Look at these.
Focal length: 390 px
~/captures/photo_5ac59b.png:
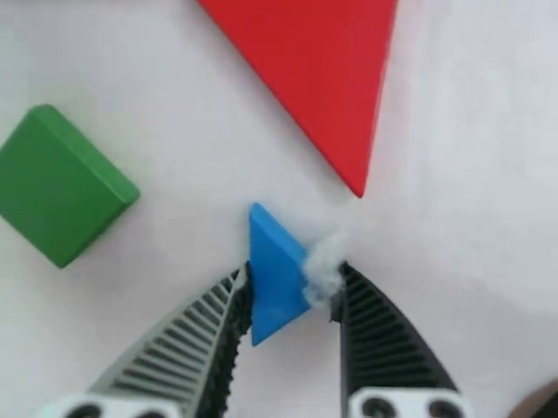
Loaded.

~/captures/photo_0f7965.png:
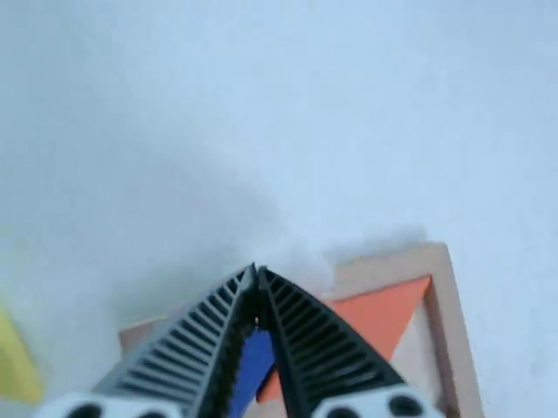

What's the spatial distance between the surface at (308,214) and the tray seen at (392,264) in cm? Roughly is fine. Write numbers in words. Four centimetres.
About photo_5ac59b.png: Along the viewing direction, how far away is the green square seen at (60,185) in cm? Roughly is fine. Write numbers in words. Eleven centimetres.
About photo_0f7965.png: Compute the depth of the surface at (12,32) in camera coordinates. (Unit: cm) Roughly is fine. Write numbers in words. Fourteen centimetres.
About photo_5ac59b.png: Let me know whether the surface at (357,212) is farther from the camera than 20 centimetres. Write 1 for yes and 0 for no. 0
